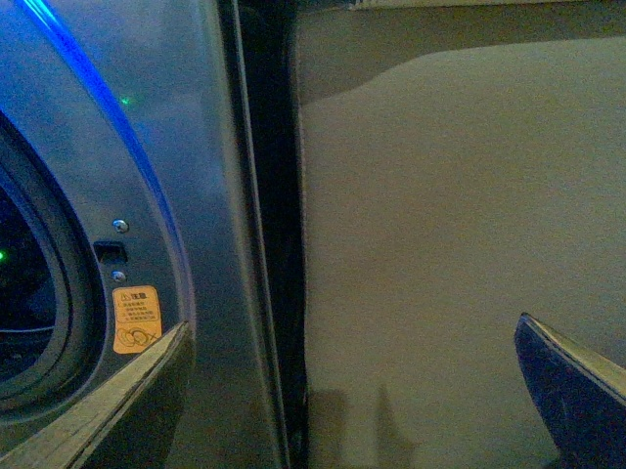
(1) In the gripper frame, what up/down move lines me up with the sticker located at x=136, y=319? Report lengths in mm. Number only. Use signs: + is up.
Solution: -112
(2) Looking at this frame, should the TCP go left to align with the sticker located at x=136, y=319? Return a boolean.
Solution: True
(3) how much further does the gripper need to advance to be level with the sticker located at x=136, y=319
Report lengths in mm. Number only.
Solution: 128
